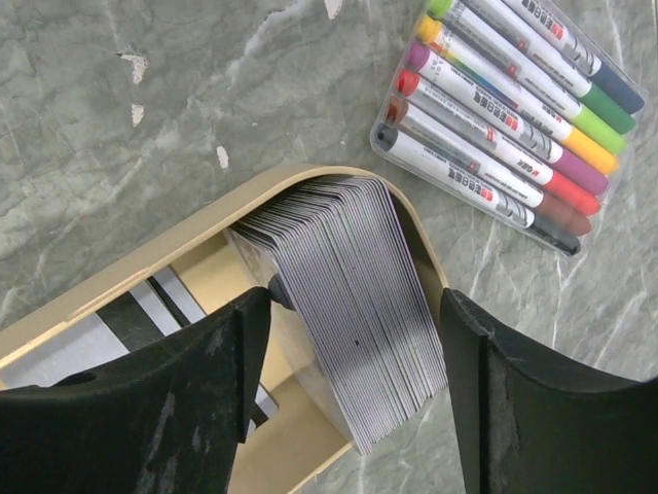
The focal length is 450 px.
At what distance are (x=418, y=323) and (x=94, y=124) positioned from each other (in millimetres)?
130

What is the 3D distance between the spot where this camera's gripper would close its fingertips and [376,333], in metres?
0.013

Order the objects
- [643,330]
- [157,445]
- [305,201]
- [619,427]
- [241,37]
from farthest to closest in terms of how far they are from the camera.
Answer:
[643,330]
[241,37]
[305,201]
[157,445]
[619,427]

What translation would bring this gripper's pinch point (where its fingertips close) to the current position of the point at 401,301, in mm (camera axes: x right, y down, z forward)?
(16, 0, 1)

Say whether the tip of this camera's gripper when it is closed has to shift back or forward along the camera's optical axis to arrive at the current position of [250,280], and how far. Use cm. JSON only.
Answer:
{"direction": "forward", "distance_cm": 3.8}

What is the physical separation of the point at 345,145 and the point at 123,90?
85mm

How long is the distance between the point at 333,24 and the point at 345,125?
0.039 meters

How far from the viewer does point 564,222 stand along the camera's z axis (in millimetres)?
230

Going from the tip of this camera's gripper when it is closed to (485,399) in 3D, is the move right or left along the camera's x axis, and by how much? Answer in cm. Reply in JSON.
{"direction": "right", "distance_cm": 2.3}

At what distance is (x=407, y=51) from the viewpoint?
0.180 meters

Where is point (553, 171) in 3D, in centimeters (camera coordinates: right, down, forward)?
(11.7, -3.9, 22.1)

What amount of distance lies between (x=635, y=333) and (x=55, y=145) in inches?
14.21

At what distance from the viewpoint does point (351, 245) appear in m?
0.138

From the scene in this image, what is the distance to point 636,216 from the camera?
276mm

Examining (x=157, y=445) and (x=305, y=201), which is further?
(x=305, y=201)

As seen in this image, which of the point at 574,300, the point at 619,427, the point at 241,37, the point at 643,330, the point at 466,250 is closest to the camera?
the point at 619,427

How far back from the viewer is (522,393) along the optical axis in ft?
0.218

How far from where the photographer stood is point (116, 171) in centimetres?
16.3

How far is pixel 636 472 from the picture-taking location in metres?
0.043

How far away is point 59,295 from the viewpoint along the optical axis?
16.2 cm

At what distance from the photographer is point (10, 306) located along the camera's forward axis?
16.1 cm

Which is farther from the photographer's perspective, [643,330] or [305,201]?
[643,330]

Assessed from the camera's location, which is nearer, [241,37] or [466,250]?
[241,37]

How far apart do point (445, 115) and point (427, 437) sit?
0.174 m

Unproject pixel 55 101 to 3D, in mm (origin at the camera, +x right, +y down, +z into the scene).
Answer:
(-88, -47, 153)

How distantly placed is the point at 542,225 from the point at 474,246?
37 millimetres

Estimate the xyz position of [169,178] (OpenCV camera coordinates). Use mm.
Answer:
(-58, -25, 170)
